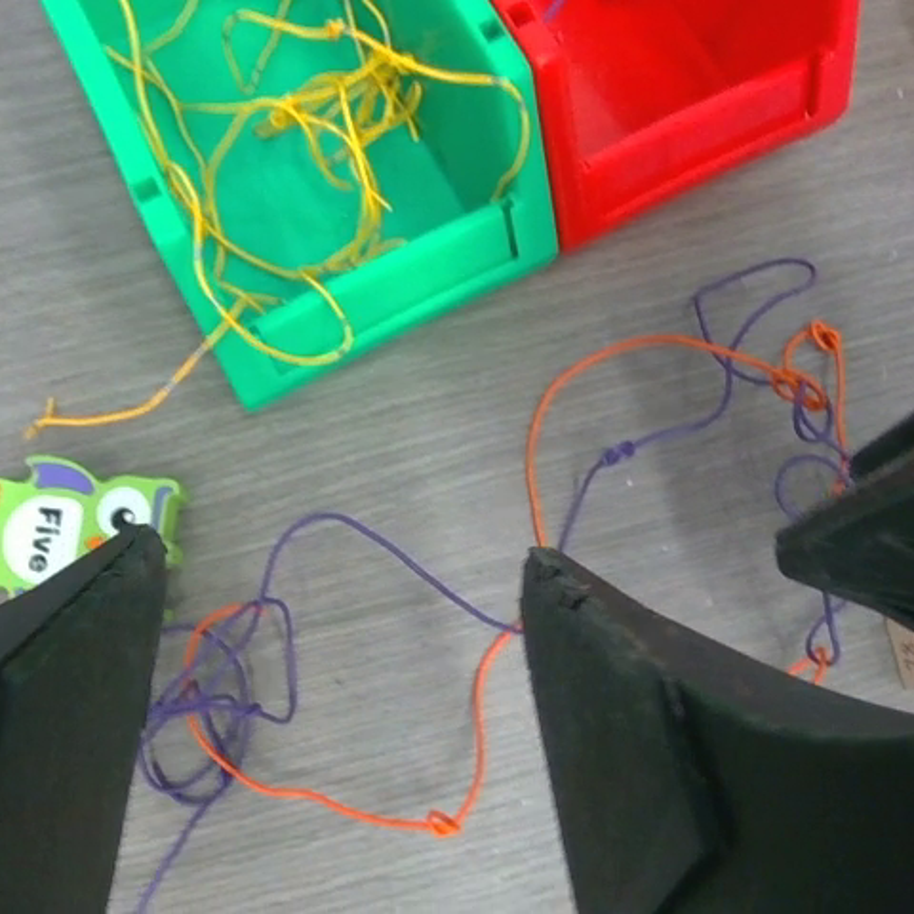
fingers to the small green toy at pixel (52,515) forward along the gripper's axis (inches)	3.2
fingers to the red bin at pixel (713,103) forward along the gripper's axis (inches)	7.4
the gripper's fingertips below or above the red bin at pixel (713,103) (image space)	below
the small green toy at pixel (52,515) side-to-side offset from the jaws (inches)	left 3.9
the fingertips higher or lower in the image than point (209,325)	lower
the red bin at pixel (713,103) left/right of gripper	right
